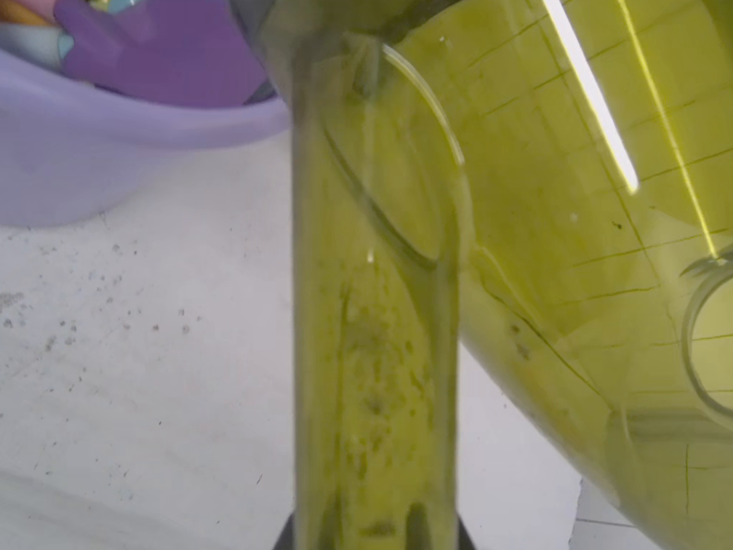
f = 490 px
(1) Estimate the distance from the camera to pixel column 136, row 467. I need it in centimeters. Tell me briefly.
Solution: Close to 27.8 centimetres.
(2) What depth would a depth sensor at the camera report for pixel column 438, row 511 (centimeters)? Answer in a sentence.
Solution: That's 6.2 centimetres.
(3) From this vantage point, how far off is pixel column 234, row 531 (centimeters)? Tell me briefly.
Solution: About 30.8 centimetres.
(4) Which lies at the greater depth: pixel column 170, row 323 or pixel column 27, row 504? Answer in a sentence.
Solution: Pixel column 170, row 323 is the more distant one.
(5) what is distance of pixel column 66, row 276 to the camera
I need it in centimeters. Tell me briefly.
Solution: Depth: 27.3 centimetres.
(6) depth of pixel column 137, row 492
I need it in centimeters. Answer in a sentence.
Solution: I'd estimate 27.6 centimetres.
(7) How far from pixel column 66, row 276 is pixel column 136, row 467 (centimeters)? Tell me briefly.
Solution: Straight line: 10.6 centimetres.
